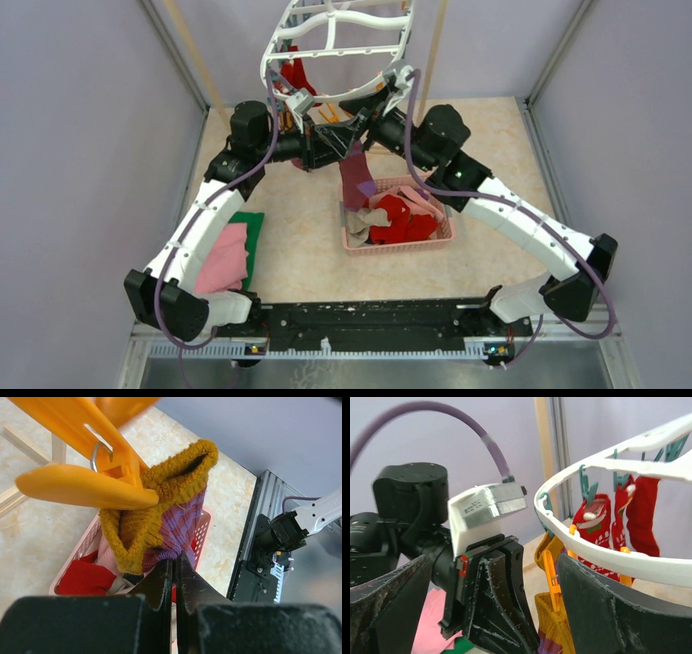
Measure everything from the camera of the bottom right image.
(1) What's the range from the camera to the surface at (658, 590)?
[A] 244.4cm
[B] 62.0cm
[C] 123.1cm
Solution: B
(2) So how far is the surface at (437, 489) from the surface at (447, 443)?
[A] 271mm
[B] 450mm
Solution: B
